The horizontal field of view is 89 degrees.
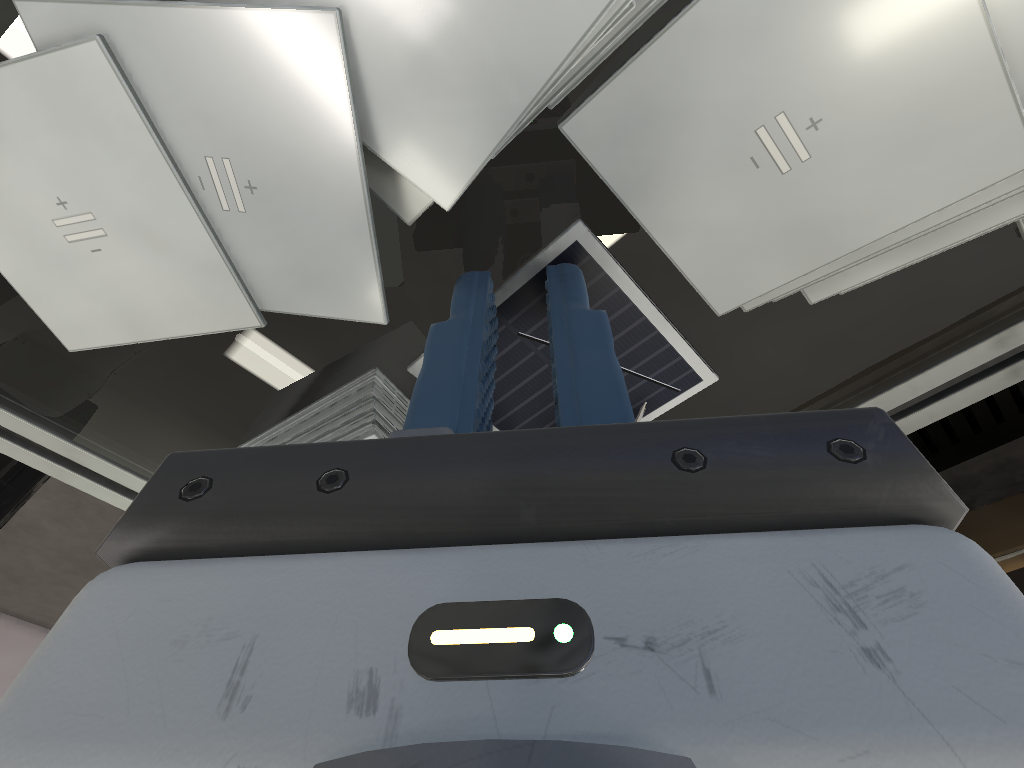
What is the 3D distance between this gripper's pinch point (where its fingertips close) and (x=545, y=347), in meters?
0.024

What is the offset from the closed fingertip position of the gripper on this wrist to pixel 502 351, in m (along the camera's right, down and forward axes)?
(-0.006, 0.016, 0.018)

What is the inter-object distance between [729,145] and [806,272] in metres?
0.047

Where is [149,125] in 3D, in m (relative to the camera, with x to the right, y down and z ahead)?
(-0.092, -0.065, 0.131)

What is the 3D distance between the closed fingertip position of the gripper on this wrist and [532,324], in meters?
0.014

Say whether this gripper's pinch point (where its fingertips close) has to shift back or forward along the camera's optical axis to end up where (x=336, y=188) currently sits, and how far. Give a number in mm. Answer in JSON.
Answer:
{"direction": "back", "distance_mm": 26}

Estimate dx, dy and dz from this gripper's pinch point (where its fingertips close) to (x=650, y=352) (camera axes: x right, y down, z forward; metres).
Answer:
(0.045, 0.016, 0.018)

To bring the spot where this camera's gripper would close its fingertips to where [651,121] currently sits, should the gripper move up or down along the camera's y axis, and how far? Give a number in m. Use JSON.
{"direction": "up", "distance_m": 0.039}

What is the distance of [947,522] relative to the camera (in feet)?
0.203

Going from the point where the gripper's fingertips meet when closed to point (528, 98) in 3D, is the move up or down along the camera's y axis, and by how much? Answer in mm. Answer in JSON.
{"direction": "up", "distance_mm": 38}

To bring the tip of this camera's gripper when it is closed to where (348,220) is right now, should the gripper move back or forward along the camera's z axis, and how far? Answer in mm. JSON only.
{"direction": "back", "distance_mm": 21}

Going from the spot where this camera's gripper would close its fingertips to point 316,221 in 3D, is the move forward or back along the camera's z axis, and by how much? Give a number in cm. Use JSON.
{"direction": "back", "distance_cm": 2.0}

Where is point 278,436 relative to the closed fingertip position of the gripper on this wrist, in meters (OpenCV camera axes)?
(-0.092, 0.047, 0.036)

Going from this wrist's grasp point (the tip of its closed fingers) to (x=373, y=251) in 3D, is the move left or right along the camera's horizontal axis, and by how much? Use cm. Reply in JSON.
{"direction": "left", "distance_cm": 4.2}

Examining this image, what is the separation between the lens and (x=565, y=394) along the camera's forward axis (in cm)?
10.6

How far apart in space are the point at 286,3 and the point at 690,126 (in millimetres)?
97

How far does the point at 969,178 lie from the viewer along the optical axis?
124 millimetres

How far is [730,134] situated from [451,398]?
0.096 metres

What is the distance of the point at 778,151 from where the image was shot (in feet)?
0.423

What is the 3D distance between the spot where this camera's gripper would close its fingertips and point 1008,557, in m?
0.220
